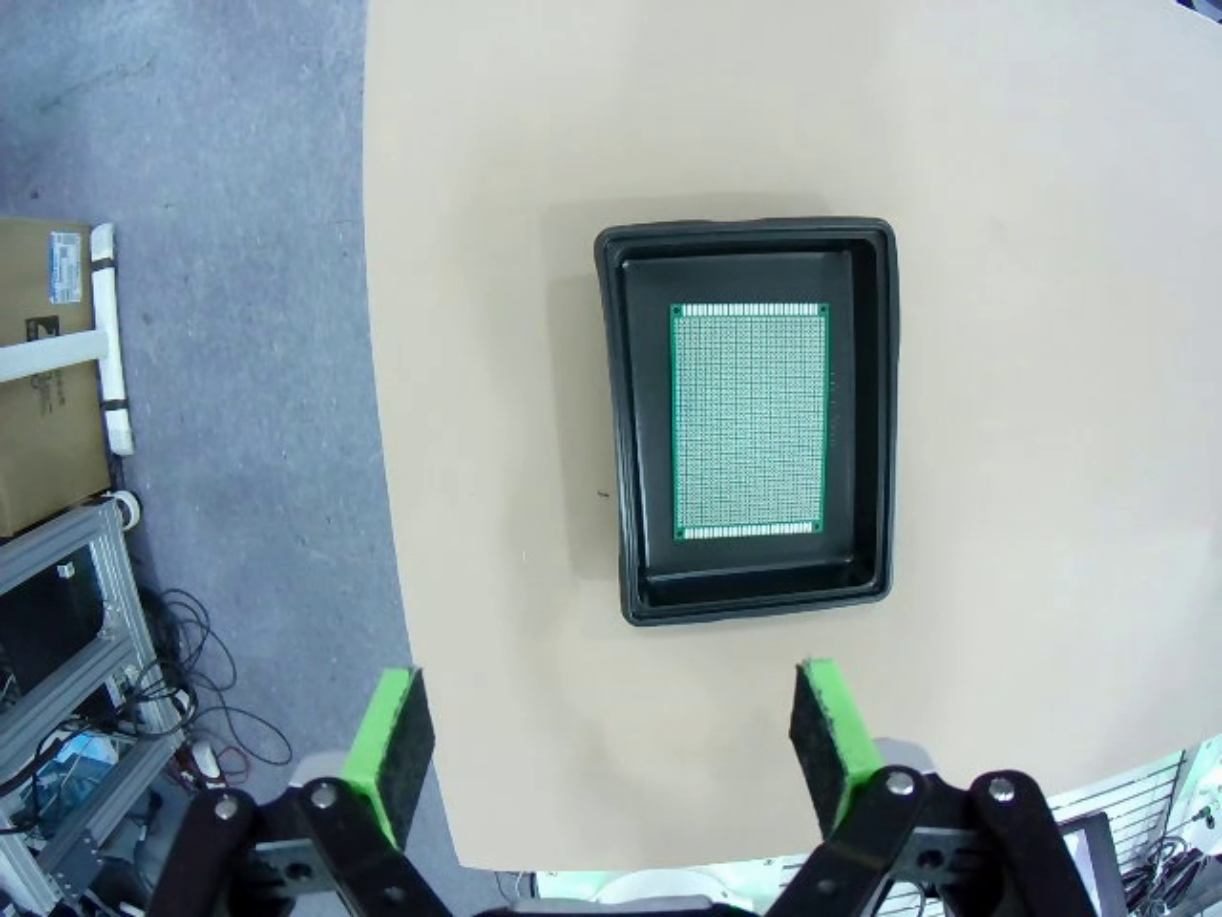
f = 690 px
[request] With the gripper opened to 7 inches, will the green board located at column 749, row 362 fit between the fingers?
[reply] Yes.
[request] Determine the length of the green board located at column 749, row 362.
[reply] 4.7 inches.
